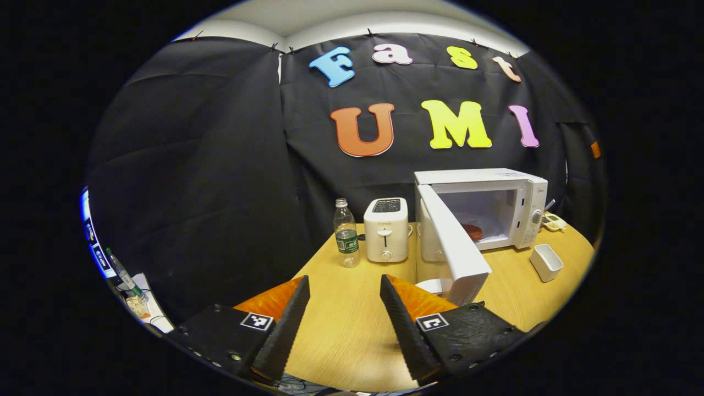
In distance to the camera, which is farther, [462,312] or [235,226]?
[235,226]

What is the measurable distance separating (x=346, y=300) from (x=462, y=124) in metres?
0.950

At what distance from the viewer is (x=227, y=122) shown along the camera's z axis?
0.517m

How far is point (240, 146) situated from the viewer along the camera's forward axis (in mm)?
586

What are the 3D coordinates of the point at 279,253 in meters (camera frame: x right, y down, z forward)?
(-0.334, 0.289, 0.753)

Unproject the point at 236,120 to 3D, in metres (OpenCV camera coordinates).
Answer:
(-0.473, -0.378, 0.549)

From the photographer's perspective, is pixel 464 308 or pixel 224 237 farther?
pixel 224 237

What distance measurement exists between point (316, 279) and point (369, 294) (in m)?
0.151

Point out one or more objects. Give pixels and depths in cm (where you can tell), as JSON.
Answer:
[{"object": "white tray", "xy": [546, 261]}, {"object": "white microwave", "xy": [522, 203]}, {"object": "white toaster", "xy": [386, 229], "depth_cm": 43.0}, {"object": "water bottle", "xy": [346, 234]}, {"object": "table", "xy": [352, 325], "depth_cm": 25.7}]

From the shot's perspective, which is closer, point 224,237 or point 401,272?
point 401,272

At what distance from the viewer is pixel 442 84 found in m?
0.633

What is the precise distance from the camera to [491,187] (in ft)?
1.095

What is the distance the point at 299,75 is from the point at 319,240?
3.583 ft

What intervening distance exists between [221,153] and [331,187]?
21.30 inches

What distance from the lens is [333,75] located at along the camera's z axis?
0.721 metres

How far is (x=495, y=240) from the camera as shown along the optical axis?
13.95 inches

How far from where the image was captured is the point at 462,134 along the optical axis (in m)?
0.682

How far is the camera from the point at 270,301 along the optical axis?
3.46 inches
